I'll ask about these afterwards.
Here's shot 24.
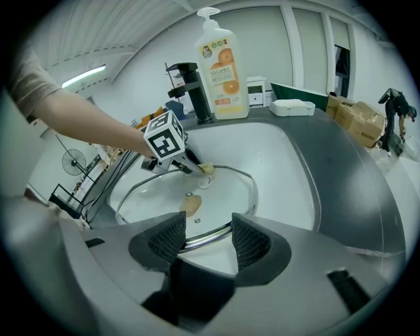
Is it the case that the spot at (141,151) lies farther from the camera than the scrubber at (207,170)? nope
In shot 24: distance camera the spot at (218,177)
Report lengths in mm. 320
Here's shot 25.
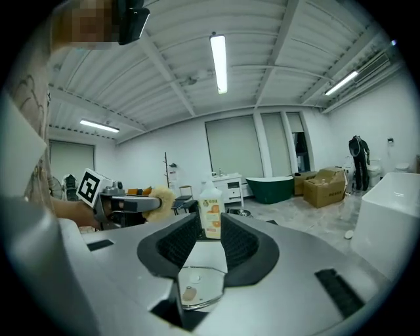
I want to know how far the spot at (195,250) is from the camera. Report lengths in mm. 385
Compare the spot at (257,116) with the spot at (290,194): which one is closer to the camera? spot at (290,194)
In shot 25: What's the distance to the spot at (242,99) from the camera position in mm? 2538
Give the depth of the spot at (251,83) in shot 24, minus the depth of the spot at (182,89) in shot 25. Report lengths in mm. -324
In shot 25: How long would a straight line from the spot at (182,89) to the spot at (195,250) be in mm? 2652
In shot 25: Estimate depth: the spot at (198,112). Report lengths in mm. 2821
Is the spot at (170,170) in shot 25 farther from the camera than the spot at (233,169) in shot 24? yep
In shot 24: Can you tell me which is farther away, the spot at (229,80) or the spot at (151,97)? spot at (151,97)
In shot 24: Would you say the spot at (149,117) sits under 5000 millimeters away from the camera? yep
